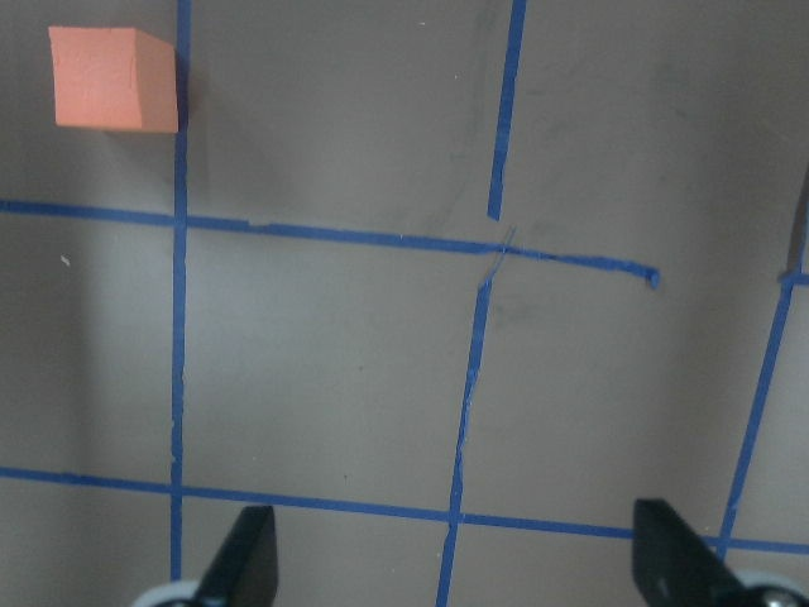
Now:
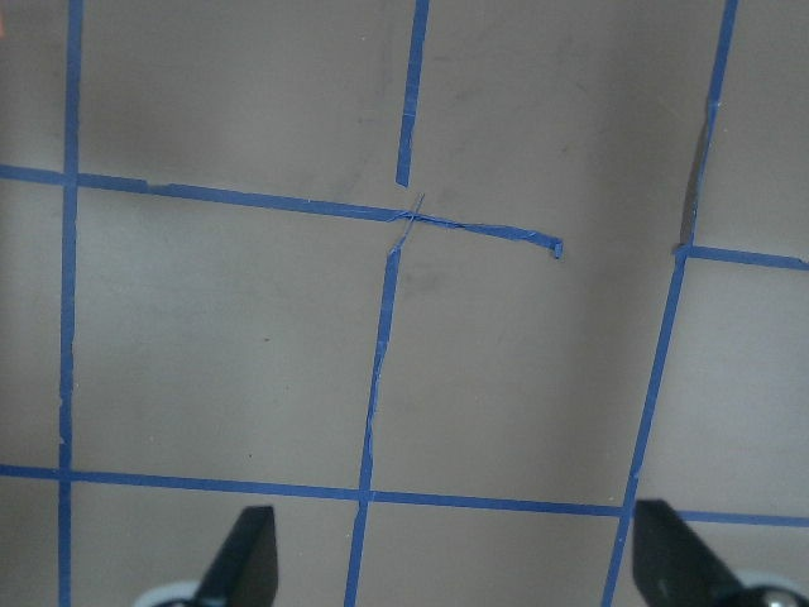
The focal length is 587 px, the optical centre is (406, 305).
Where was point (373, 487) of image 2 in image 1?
[463, 510]
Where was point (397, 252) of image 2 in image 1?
[488, 283]
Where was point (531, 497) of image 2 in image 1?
[622, 525]
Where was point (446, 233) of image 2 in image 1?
[538, 264]
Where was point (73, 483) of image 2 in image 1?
[184, 498]
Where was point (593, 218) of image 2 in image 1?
[692, 246]
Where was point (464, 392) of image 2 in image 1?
[554, 421]
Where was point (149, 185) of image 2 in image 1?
[251, 225]
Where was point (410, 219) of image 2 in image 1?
[501, 251]
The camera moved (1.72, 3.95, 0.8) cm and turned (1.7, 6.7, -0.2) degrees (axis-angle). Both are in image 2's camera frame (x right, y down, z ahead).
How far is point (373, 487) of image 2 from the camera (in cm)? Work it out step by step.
Match in image 1: (463, 510)
Lens distortion: small
Without the rotation = (463, 510) rotated by (-1.7, -6.7, 0.2) degrees = (394, 529)
Shift in y = 529 - 487 = 42 px
Pixels from centre = 529 - 305 = 224 px
Depth = (focal length × move down - pixels from centre × move ahead) / shift = (587 × 3.95 - 224 × 0.8) / 42 = (2318.65 - 179.2) / 42 = 2139.45 / 42 = 50.9 cm
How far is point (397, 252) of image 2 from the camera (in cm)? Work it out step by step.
Match in image 1: (488, 283)
Lens distortion: small
Without the rotation = (488, 283) rotated by (-1.7, -6.7, 0.2) degrees = (419, 301)
Shift in y = 301 - 252 = 49 px
Pixels from centre = 301 - 305 = -4 px
Depth = (focal length × move down - pixels from centre × move ahead) / shift = (587 × 3.95 - (-4) × 0.8) / 49 = (2318.65 - (-3.2)) / 49 = 2321.85 / 49 = 47.4 cm
